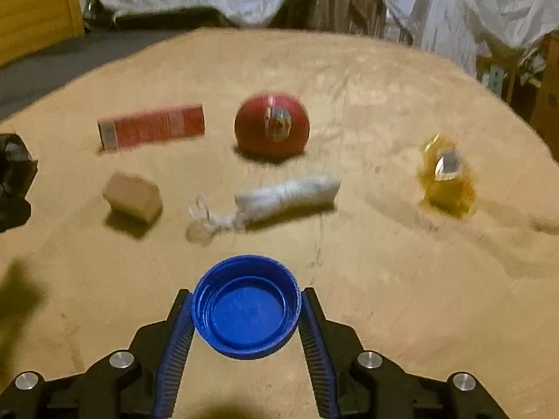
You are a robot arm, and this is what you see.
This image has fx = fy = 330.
If a flash went off at the camera, which object would its light reach last, the tan block located at (132, 198) or the blue bottle cap located at (247, 312)?
the tan block
For a viewer looking at a mirror reflection of this photo, which item sits on the right-hand side, the tan block located at (132, 198) or the red ball?
the tan block
If this photo were flipped top-to-bottom, would the tan block located at (132, 198) appear to the right or left of the yellow wrapper?
left
If you swept your eyes up from the bottom edge of the picture, which of the red ball or the blue bottle cap located at (247, 312) would you come to first?
the blue bottle cap
If the arm drove the camera straight at either of the blue bottle cap located at (247, 312) or the red ball at the same speed, which would leave less time to stop before impact?
the blue bottle cap
Suppose a robot drags the yellow wrapper a little to the right. Relative to the image, is that toward the centre or away from the centre?
away from the centre
